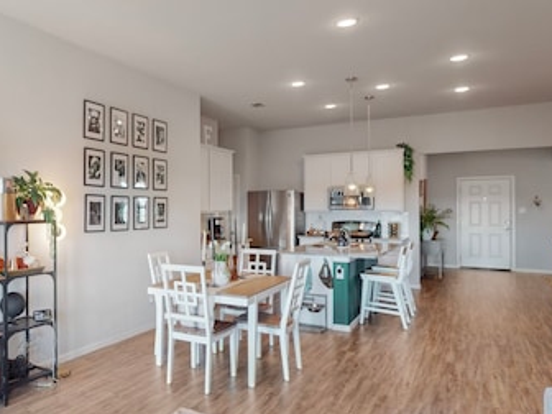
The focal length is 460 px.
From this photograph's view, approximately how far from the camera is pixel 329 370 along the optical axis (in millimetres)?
4050

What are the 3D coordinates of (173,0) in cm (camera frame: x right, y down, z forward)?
(-78, -154, 332)

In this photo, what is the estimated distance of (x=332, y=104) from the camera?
7050mm

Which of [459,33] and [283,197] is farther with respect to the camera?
[283,197]

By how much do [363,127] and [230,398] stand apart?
6.16 meters

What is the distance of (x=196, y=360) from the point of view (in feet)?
13.1

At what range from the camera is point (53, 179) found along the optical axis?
12.5 feet

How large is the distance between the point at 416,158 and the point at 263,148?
281 cm

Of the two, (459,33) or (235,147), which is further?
(235,147)

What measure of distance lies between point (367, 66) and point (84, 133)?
10.2ft

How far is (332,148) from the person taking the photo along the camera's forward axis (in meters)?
8.70

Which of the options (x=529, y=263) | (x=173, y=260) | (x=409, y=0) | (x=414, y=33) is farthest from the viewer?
(x=529, y=263)

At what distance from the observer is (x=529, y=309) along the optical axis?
6.88 meters

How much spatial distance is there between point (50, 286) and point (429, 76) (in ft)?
15.7

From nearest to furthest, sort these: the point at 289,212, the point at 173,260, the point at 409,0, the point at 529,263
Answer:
the point at 409,0 → the point at 173,260 → the point at 289,212 → the point at 529,263

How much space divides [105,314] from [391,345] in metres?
2.91

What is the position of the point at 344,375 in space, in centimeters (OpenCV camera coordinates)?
(53, 140, 396)

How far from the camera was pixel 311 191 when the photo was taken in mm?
8486

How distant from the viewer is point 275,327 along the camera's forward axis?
3780mm

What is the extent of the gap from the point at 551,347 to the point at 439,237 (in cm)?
608

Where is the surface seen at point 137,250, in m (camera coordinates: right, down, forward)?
(-1.57, 0.49, 4.91)

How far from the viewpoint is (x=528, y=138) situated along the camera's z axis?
7685 mm

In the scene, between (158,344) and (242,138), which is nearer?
(158,344)
